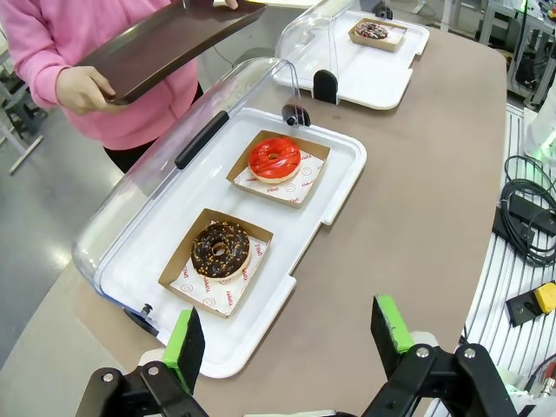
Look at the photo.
To centre the white display tray @ (130, 269) in view, should the wrist camera pan left or right?
Answer: Left.
If this photo were cut into a left photo and a right photo, which one, left or right, would the white display tray @ (130, 269) mostly be missing from?
Answer: Right.
